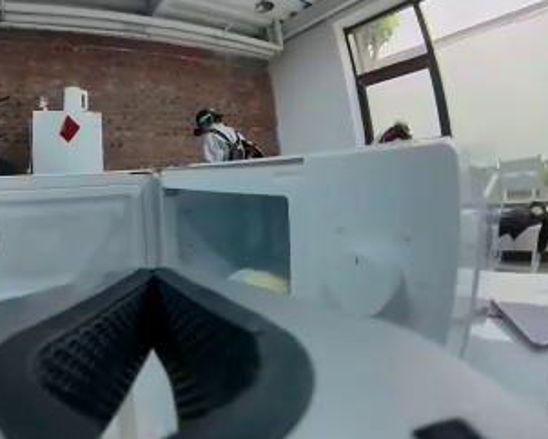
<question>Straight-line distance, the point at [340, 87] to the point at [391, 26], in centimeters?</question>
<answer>88.5</answer>
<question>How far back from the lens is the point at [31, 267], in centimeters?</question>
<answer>30.7</answer>
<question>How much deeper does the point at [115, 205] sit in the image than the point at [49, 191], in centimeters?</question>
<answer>7.4</answer>
